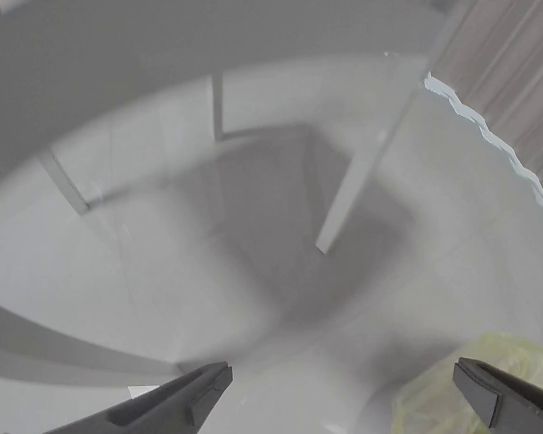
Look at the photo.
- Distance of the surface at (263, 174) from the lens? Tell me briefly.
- About 54.8 cm from the camera.
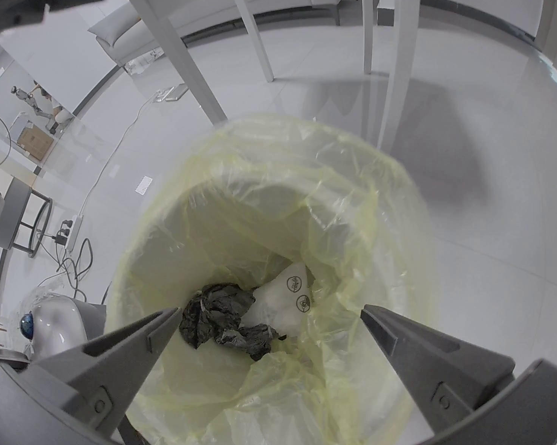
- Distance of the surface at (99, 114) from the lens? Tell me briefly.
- About 119.0 cm from the camera.
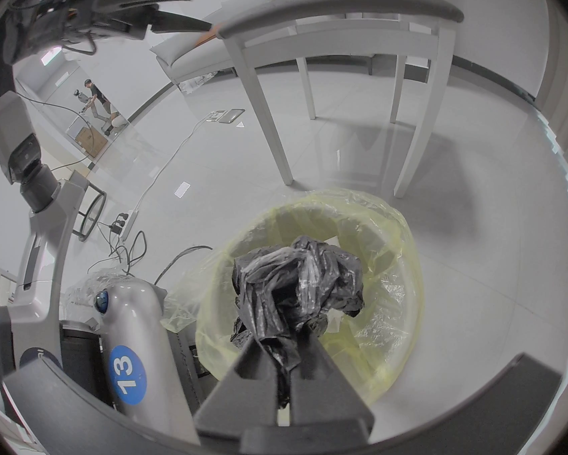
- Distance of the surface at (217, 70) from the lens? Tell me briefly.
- About 122.5 cm from the camera.
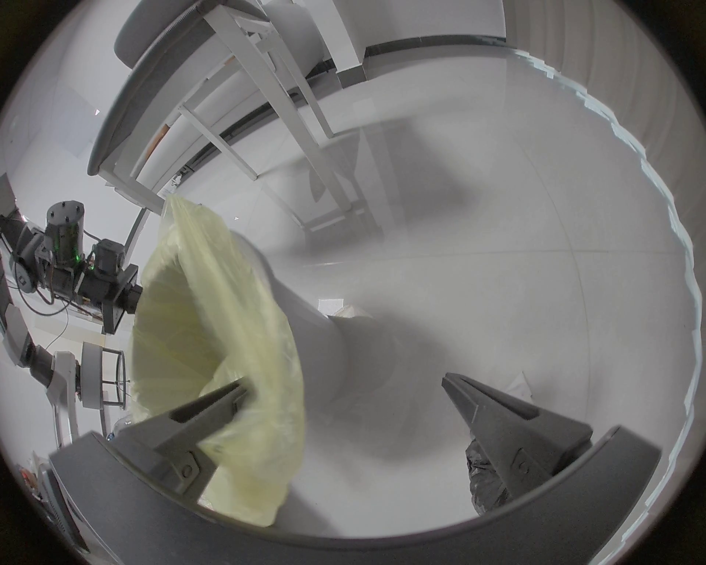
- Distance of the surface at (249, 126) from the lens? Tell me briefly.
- About 105.4 cm from the camera.
